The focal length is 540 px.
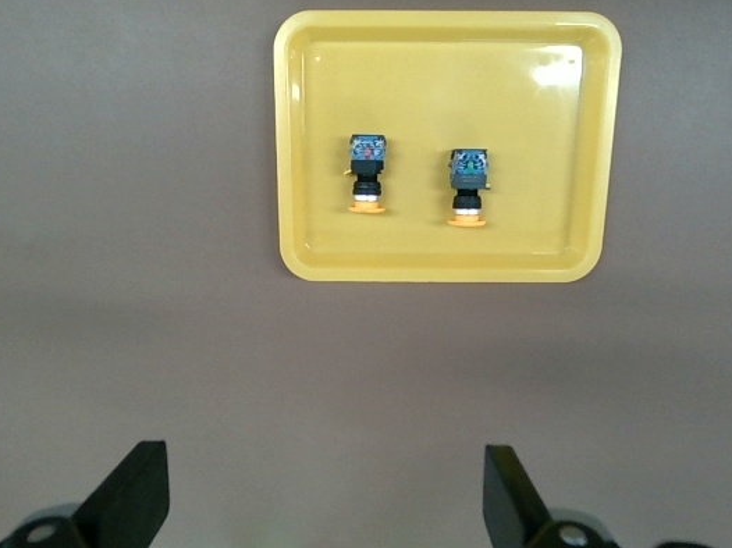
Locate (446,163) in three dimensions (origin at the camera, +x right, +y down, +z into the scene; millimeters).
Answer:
(84, -117, 564)

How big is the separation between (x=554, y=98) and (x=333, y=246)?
0.911ft

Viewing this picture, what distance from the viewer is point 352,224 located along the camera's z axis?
58.2 cm

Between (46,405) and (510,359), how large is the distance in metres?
0.547

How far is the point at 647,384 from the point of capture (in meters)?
0.624

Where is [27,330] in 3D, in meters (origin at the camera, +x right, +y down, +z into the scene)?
(-0.389, 0.065, 0.615)

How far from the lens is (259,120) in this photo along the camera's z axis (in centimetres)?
55.5

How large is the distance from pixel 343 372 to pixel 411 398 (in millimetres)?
86

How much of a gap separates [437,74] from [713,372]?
1.517 ft

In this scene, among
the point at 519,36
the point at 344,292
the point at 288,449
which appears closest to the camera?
the point at 519,36

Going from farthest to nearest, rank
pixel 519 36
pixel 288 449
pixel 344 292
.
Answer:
pixel 288 449
pixel 344 292
pixel 519 36

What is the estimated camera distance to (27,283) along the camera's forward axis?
0.601m

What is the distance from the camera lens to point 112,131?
55.9cm

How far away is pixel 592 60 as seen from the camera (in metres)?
0.530

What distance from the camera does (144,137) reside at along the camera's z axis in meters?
0.560

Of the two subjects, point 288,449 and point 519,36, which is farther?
point 288,449

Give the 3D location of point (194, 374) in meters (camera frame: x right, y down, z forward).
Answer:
(-0.199, 0.117, 0.627)

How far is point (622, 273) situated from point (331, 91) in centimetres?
37.1

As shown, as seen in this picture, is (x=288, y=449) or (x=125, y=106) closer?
(x=125, y=106)

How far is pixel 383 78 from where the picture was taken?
0.544 metres

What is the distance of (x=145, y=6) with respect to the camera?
528 mm

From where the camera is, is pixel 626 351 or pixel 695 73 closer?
pixel 695 73

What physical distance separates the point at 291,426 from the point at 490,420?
0.771 feet
